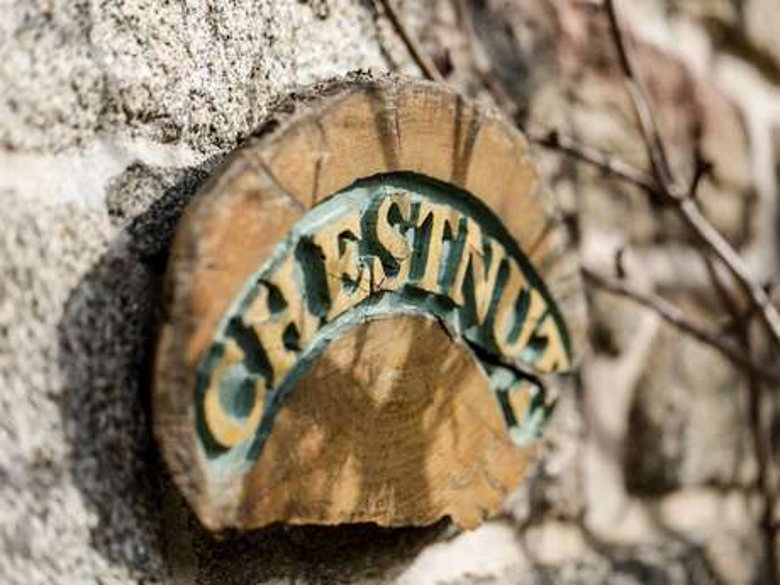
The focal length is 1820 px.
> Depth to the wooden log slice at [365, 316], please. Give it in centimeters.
84 cm.
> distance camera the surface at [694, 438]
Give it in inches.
47 in.
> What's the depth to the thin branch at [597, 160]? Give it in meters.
1.13 m.
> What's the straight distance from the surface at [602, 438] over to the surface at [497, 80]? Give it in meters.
0.23 m.
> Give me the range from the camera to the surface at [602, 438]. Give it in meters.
1.13 m.
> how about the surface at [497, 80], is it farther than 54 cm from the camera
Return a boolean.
True
